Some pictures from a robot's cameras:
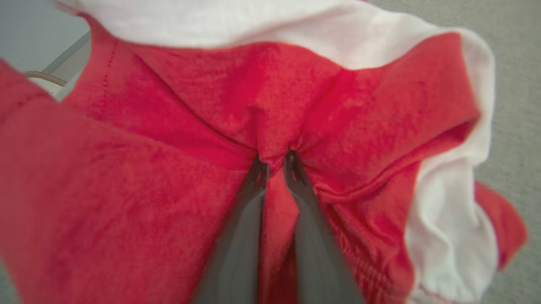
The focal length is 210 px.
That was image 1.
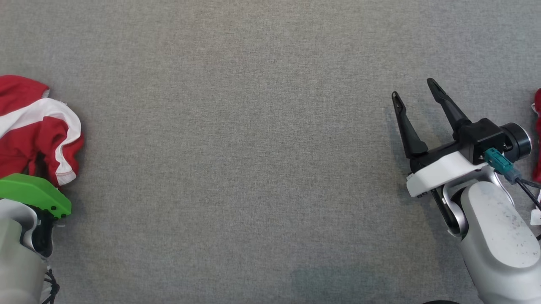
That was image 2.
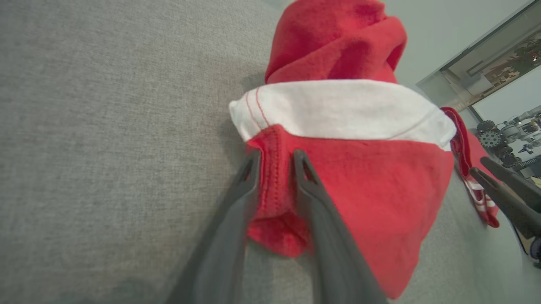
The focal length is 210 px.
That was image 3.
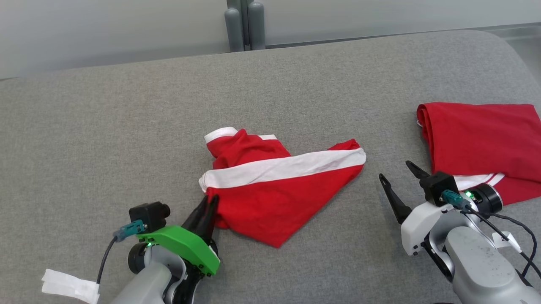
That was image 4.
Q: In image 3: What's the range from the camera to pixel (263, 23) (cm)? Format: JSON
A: {"estimate_cm": 22.5}
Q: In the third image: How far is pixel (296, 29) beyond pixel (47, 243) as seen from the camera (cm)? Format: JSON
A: {"estimate_cm": 4.3}
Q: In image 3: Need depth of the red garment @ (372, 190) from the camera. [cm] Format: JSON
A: {"estimate_cm": 11.2}
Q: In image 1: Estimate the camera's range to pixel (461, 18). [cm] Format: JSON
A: {"estimate_cm": 12.9}
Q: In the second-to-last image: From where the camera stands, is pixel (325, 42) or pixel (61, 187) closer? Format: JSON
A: {"estimate": "pixel (61, 187)"}
